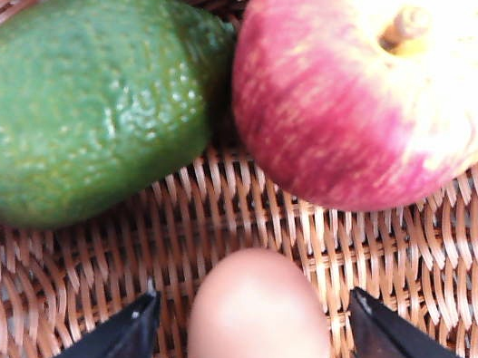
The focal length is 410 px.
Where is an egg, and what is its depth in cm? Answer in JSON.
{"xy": [259, 332], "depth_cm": 11.4}
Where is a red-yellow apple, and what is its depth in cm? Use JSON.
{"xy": [372, 90], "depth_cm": 7.8}
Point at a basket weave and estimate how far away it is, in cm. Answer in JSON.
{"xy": [449, 259], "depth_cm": 14.3}
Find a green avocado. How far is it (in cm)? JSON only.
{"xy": [94, 94], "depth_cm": 9.1}
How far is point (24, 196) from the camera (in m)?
0.098
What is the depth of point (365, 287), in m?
0.153
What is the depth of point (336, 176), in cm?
8.9
